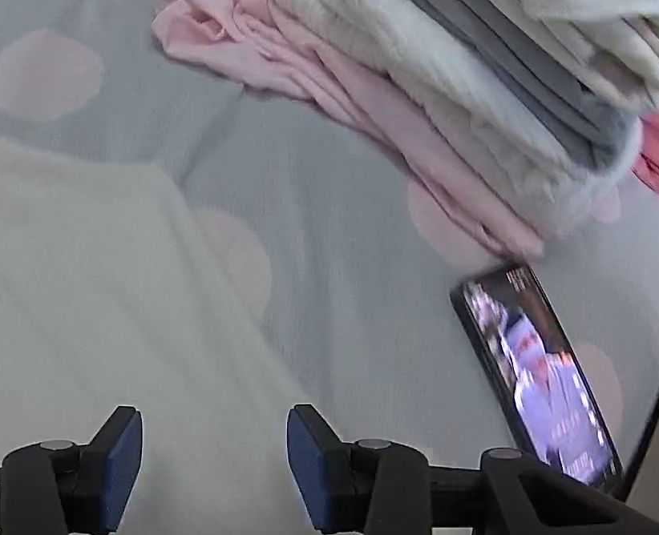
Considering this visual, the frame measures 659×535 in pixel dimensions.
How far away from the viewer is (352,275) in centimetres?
31.5

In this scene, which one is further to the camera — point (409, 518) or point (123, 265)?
point (123, 265)

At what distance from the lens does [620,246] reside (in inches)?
17.46

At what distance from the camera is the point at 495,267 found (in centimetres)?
36.7

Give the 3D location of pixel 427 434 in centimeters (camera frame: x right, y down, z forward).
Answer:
(5.1, 8.2, 29.0)

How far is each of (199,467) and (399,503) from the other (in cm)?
17.1

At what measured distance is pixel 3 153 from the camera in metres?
0.264

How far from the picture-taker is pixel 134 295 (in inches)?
10.17

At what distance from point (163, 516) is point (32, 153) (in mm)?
186

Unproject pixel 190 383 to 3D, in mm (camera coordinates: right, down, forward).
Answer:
(-59, 50, 250)

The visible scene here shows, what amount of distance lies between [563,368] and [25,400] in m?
0.296

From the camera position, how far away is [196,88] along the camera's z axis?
33.3 centimetres

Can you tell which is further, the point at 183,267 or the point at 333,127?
the point at 333,127

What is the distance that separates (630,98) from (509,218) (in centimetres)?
12.3

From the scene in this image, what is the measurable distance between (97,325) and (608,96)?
0.837ft

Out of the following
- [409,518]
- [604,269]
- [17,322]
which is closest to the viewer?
[409,518]

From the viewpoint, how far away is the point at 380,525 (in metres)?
0.077

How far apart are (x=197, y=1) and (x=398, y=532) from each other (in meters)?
0.346

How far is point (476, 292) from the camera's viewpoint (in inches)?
13.37

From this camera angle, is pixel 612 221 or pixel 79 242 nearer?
pixel 79 242

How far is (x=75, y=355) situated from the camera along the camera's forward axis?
0.234 meters

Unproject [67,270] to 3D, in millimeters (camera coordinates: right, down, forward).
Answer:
(-116, 1, 250)

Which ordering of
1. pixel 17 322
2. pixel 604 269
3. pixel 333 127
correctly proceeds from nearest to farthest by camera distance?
pixel 17 322
pixel 333 127
pixel 604 269
